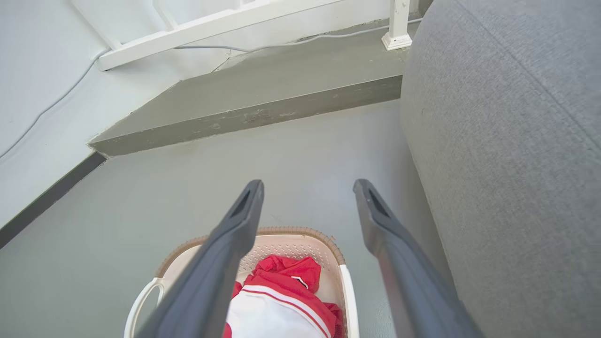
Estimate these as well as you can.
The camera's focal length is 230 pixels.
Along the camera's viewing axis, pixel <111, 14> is 60.0cm out.
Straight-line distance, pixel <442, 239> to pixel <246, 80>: 65.2cm.
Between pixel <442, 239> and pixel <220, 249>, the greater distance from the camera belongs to pixel <442, 239>.
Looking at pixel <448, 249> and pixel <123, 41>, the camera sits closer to pixel <448, 249>.
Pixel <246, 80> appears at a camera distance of 70.6cm.
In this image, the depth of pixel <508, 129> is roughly 16.6cm.
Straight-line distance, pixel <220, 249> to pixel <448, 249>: 28.0cm.
